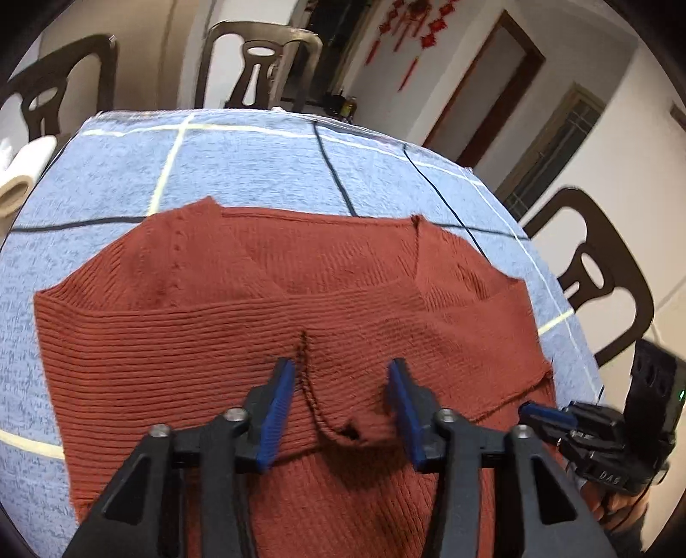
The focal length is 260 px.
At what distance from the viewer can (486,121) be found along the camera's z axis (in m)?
2.10

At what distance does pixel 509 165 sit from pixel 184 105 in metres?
2.90

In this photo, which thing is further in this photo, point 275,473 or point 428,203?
point 428,203

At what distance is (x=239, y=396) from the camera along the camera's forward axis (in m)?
0.11

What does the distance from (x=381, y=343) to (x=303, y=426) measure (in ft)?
0.20

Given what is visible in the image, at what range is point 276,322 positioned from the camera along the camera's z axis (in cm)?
13.7

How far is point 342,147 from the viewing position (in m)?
0.30

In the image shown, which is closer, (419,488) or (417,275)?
(419,488)

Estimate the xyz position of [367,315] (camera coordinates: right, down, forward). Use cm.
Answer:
(1.7, 1.3, 16.0)

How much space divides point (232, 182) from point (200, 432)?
0.20 m

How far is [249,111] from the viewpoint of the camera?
0.26 metres

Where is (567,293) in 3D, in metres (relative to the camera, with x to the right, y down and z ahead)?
(0.539, -0.002, 0.454)

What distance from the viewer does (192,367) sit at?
0.350 ft

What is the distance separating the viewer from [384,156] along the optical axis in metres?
0.34

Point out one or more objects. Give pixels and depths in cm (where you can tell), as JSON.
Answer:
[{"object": "blue checked tablecloth", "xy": [240, 163], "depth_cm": 21.5}, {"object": "paper roll", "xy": [21, 171]}, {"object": "rust-red knit sweater", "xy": [240, 326], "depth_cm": 12.8}]

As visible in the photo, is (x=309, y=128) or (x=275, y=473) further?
(x=309, y=128)

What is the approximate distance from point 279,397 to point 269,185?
0.598 feet

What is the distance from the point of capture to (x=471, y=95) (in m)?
1.93
